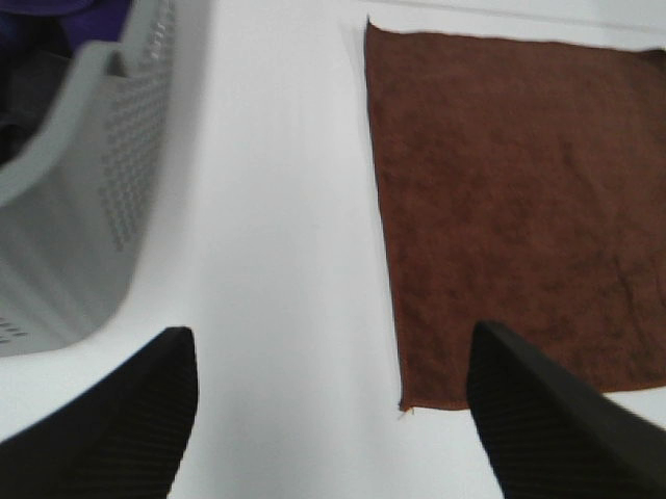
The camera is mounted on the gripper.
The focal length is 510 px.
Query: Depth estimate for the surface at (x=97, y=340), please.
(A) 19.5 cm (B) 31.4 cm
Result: B
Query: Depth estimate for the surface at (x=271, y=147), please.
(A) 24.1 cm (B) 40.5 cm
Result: B
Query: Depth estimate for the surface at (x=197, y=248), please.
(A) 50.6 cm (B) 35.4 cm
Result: B
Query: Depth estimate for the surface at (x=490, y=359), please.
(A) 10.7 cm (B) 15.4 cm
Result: A
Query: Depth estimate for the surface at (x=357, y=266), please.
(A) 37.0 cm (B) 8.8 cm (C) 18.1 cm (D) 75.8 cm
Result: A
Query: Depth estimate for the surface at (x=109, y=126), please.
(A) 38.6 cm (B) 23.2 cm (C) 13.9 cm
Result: B
